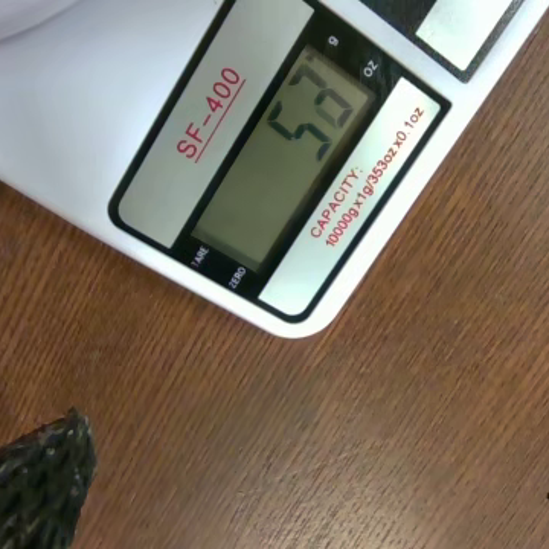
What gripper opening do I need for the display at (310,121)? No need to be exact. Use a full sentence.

The span of the display at (310,121) from edge to edge is 20 millimeters.

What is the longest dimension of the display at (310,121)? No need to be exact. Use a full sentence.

From one end to the other, the display at (310,121) is roughly 51 millimeters.

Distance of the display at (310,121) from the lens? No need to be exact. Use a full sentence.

The estimated depth of the display at (310,121) from the camera is 117 millimeters.

